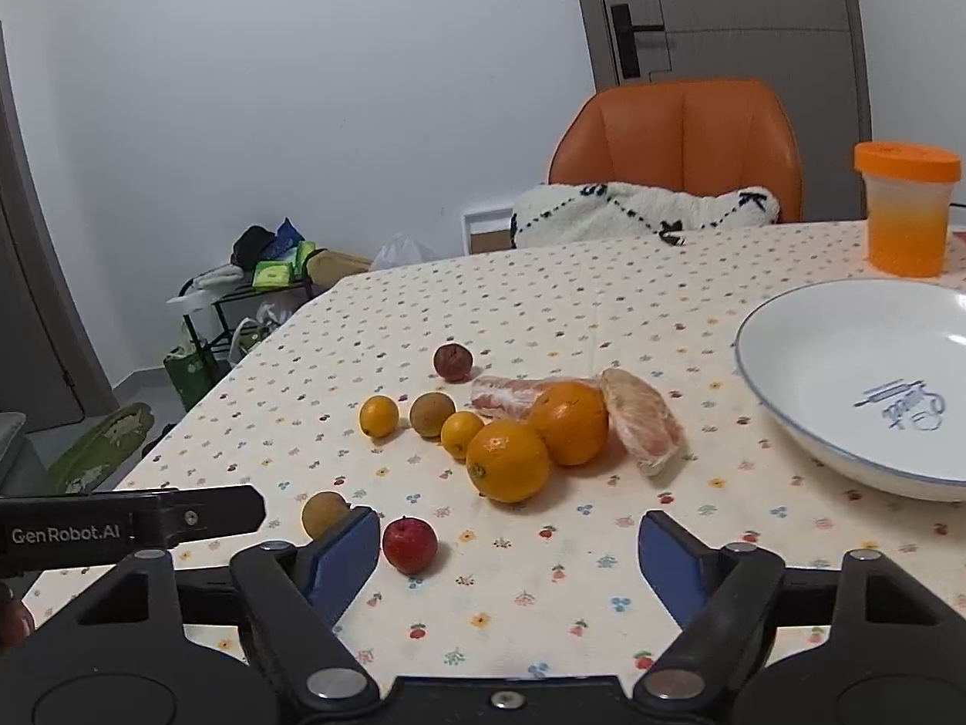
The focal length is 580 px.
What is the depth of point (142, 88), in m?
1.720
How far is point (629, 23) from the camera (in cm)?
143.6
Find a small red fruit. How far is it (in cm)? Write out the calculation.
Pixel: (412, 547)
Opposite edges: (389, 524), (430, 564)
Span in pixels = √((430 − 389)² + (564 − 524)²) = 57 px
Real span ≈ 2.4 cm
Distance from the camera = focal length × real span / span in pixels = 580 × 2.4 / 57 = 24.4 cm
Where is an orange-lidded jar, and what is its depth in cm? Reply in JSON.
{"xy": [908, 181], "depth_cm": 35.9}
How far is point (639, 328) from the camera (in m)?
0.404
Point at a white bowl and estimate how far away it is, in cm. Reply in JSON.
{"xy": [925, 390], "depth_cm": 26.0}
